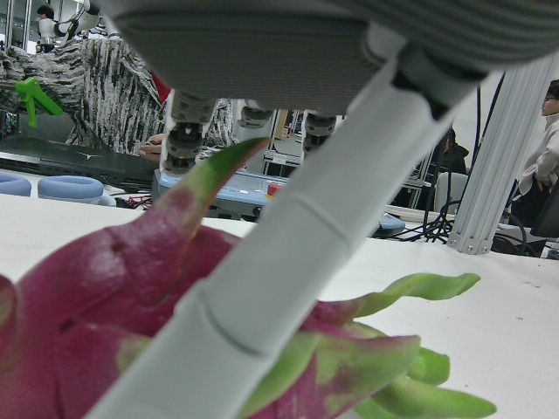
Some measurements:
<question>Guess how far the surface at 310,265 is from the lens. Use inches.</question>
<answer>about 2.7 in</answer>
<question>Guess how far the surface at 404,406 is from the lens. Use inches.</question>
<answer>about 6.9 in</answer>
<question>Guess how far the surface at 196,37 is from the lens. Use inches.</question>
<answer>about 3.3 in</answer>
<question>Guess how far the surface at 250,244 is from the lens. Use inches.</question>
<answer>about 2.8 in</answer>
<question>Guess how far the surface at 180,403 is from the lens. Use inches.</question>
<answer>about 2.5 in</answer>
<question>Guess how far the surface at 351,127 is from the lens. Use inches.</question>
<answer>about 2.9 in</answer>
<question>camera to the surface at 305,330 distance pls
Use inches.</question>
<answer>about 4.5 in</answer>
